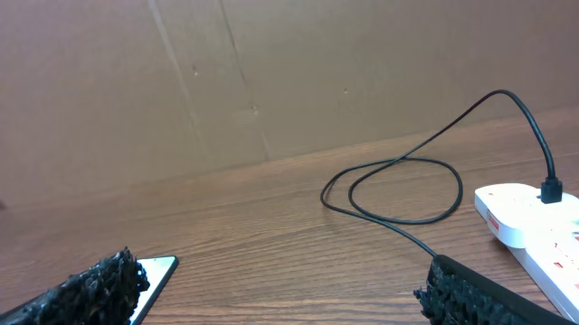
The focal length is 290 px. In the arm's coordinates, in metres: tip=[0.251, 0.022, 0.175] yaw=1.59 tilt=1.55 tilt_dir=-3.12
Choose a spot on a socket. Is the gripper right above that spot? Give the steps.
Socket: at (534, 221)
Where the gripper would land: below the picture
Error right in the picture ≈ 0.186 m
Error up in the picture ≈ 0.133 m
Picture right, in the arm's axes = (cos(yaw), sin(yaw)) = (cos(1.59), sin(1.59)) = (-0.019, 1.000)
Picture up, in the arm's axes = (-sin(yaw), cos(yaw)) = (-1.000, -0.019)
Move = error right · picture right + error up · picture up = 0.186 · (-0.019, 1.000) + 0.133 · (-1.000, -0.019) = (-0.137, 0.183) m
Goal = tip + move = (0.251, 0.022) + (-0.137, 0.183) = (0.114, 0.205) m
Length of the move = √((-0.137)² + 0.183²) = 0.229 m
Lined up (within 0.02 m)? 0.229 ≥ 0.02, so no
